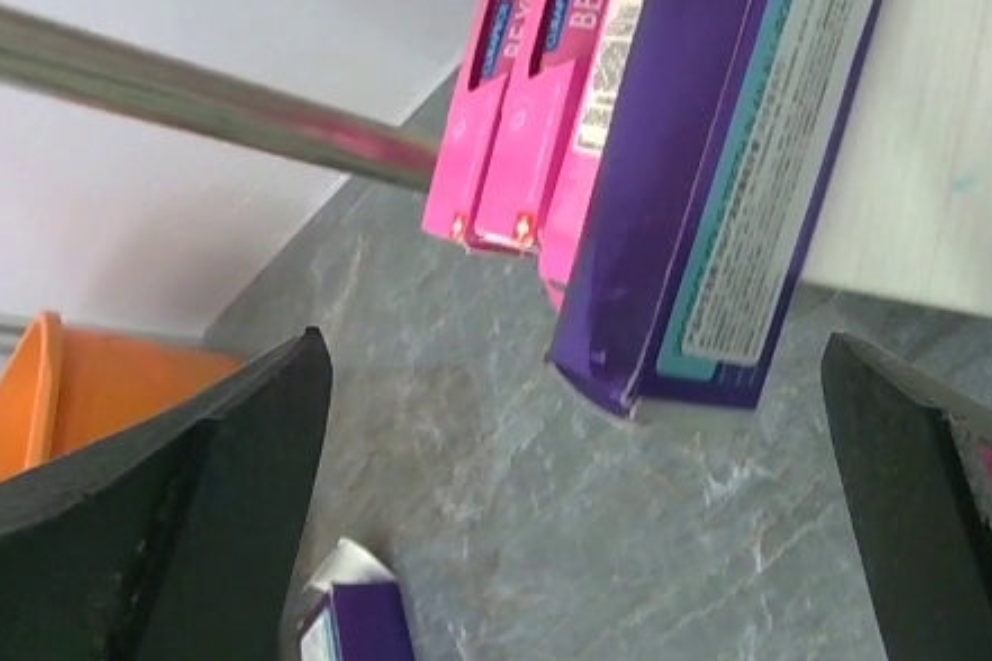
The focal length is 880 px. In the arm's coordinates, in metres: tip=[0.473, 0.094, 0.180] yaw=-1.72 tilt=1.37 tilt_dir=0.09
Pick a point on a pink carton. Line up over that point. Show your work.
Pink carton: pixel (504, 25)
Spot straight below the gripper: (901, 424)
Gap right in the image ~ -0.121 m
Gap up in the image ~ 0.165 m
Image right, in the arm's axes = (cos(yaw), sin(yaw)) = (cos(-1.72), sin(-1.72)) = (-0.149, -0.989)
Image up, in the arm's axes = (-sin(yaw), cos(yaw)) = (0.989, -0.149)
Move = gap right * image right + gap up * image up = -0.121 * (-0.149, -0.989) + 0.165 * (0.989, -0.149) = (0.181, 0.095) m
Goal = tip + move = (0.473, 0.094) + (0.181, 0.095) = (0.654, 0.189) m
Distance to move = sqrt(0.181**2 + 0.095**2) = 0.204 m
Lined up before moving (within 0.02 m)? 0.204 >= 0.02, so no
